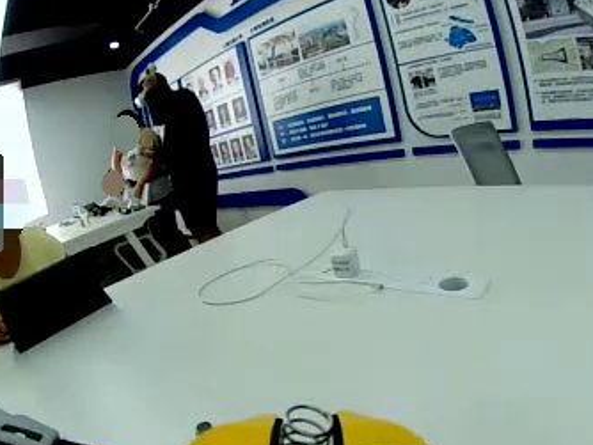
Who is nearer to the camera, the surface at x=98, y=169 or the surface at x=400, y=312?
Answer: surface at x=400, y=312
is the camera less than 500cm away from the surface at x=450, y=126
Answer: Yes
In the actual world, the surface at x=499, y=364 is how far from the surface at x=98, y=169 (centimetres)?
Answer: 489.1
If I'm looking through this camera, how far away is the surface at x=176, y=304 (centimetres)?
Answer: 60.4
